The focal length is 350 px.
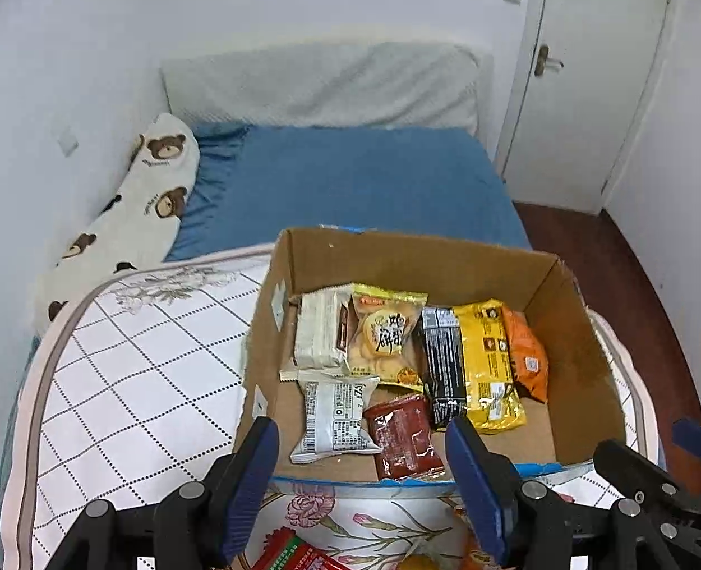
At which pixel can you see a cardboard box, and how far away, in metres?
(302, 266), 0.385 metres

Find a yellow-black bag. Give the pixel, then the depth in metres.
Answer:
[476, 367], 0.328 metres

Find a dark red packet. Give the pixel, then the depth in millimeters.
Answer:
(403, 437), 296 millimeters

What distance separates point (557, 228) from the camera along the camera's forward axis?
5.743 ft

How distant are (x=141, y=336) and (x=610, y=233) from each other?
8.083 ft

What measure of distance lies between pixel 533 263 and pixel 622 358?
24.4 cm

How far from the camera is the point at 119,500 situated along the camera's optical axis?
22.1cm

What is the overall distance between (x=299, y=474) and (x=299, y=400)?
7.7cm

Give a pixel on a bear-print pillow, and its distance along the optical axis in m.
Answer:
[134, 210], 0.990 m

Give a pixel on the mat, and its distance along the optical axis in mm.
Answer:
[134, 378], 308 mm

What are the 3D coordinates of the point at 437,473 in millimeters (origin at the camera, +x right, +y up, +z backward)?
(82, -173, -278)

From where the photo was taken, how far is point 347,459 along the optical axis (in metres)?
0.292

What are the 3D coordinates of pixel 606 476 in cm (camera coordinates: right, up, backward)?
(10.7, -7.5, -9.7)

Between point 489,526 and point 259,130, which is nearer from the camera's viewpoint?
point 489,526

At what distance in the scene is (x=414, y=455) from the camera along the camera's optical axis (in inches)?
11.26

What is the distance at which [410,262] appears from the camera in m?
0.377

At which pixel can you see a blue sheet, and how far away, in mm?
(358, 187), 1149 mm

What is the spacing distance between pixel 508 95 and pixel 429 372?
5.320ft

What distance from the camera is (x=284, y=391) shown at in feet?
1.097

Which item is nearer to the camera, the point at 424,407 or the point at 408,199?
the point at 424,407

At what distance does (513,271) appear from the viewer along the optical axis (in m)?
0.378

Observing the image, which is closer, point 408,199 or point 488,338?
point 488,338

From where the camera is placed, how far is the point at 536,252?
357 mm
